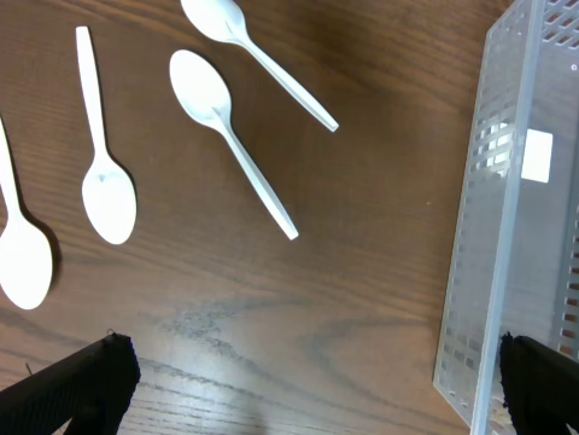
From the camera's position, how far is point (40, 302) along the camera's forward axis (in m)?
0.300

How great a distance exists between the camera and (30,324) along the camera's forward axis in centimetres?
30.0

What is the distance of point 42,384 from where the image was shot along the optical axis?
0.070 meters

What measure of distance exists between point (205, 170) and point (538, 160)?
289 millimetres

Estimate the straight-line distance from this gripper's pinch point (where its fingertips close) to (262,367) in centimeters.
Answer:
23.3

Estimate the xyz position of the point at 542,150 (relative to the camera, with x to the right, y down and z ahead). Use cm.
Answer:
(22.7, -6.0, 33.5)

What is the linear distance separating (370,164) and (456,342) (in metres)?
0.155

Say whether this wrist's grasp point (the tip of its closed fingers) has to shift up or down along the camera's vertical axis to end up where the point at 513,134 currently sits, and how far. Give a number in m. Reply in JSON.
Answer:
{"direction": "up", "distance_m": 0.088}

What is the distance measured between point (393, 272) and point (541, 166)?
166mm

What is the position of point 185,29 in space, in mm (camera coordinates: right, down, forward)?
(-83, -151, 319)

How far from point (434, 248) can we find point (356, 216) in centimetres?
7.3

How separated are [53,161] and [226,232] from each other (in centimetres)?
14.0

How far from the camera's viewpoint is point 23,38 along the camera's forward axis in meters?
0.310

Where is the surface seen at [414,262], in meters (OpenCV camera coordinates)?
(0.105, 0.038, 0.323)

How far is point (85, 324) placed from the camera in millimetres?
302

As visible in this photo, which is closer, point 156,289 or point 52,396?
point 52,396

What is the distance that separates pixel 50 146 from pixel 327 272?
23.4 centimetres

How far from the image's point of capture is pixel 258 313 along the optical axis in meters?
0.312

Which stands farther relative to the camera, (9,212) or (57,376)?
(9,212)

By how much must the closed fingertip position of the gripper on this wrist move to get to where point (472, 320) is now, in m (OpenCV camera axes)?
(0.125, 0.039, 0.175)

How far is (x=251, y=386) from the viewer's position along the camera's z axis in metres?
0.309

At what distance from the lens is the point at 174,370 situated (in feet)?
1.002

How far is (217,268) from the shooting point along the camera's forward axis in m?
0.311

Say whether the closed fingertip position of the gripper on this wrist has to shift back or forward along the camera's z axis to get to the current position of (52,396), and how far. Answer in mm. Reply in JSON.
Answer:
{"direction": "back", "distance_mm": 25}
